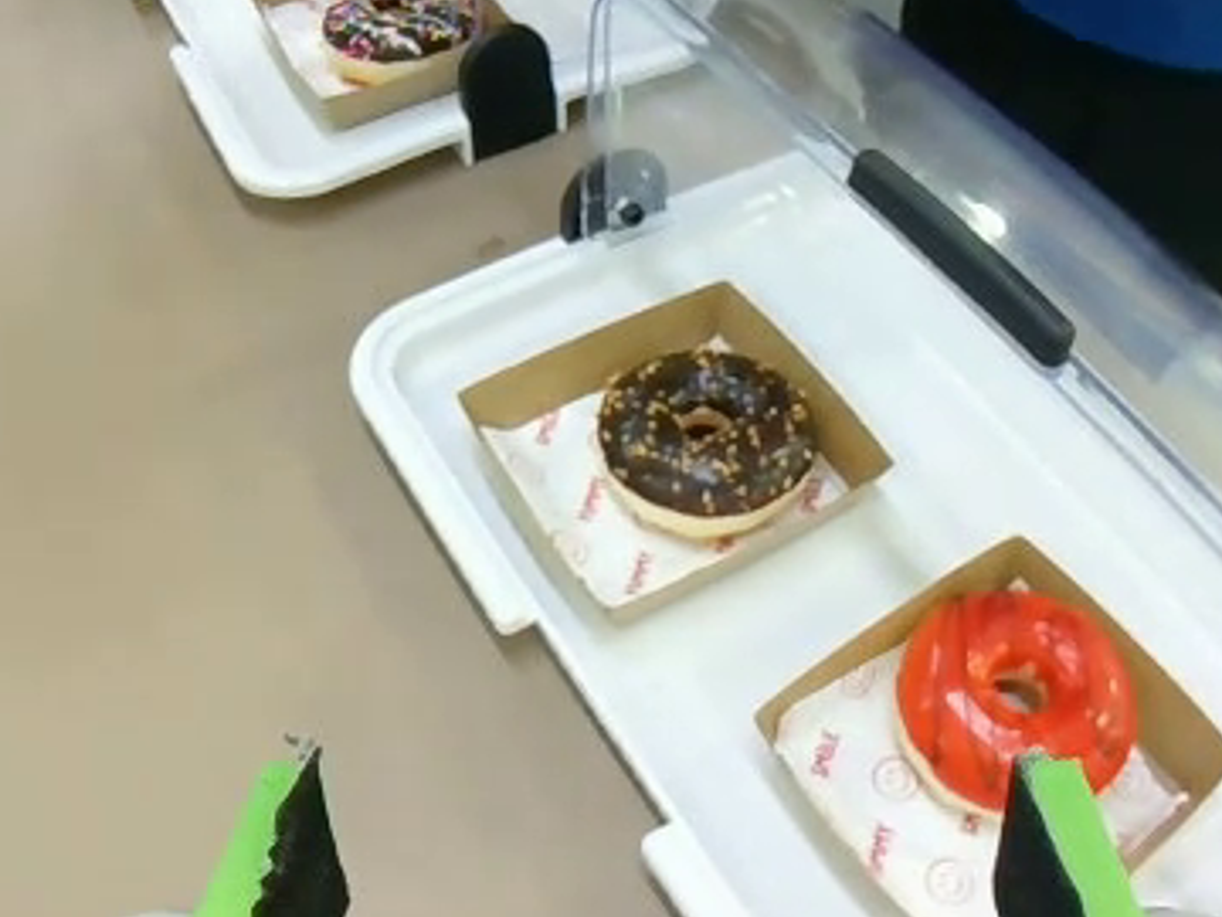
From the camera's viewpoint, would 'go left of the chocolate donut at (704, 436)' be a good hint for finding the boxed red donut at (918, 843)?
Answer:
no
To push the boxed red donut at (918, 843) off the farther of the photo's left and right edges, which side of it do I poke, right or left?
Answer:
right
If the items were numbered upward starting from the bottom of the picture, which of the chocolate donut at (704, 436) or the boxed red donut at (918, 843) gets the larger number?
Answer:
the chocolate donut
